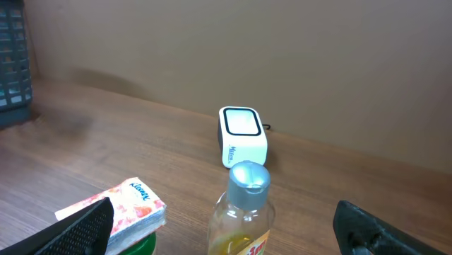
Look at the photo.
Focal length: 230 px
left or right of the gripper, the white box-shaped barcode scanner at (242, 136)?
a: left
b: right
b
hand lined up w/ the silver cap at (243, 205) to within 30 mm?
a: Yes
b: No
b
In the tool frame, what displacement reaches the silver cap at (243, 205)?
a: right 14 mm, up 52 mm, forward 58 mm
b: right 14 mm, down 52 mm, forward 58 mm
b
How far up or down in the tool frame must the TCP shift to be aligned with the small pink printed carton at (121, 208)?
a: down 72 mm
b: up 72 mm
a
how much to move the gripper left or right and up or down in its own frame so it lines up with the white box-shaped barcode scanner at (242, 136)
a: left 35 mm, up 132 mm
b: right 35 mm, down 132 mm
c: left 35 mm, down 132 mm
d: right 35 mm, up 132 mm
b
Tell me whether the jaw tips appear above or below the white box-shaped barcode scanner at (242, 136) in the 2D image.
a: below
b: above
a
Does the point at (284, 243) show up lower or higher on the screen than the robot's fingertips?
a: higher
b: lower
b
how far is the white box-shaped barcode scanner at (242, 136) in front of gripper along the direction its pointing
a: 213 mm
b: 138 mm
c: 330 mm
c
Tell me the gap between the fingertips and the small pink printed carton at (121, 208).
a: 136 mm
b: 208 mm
a
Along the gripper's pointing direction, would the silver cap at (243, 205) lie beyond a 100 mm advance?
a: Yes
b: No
b
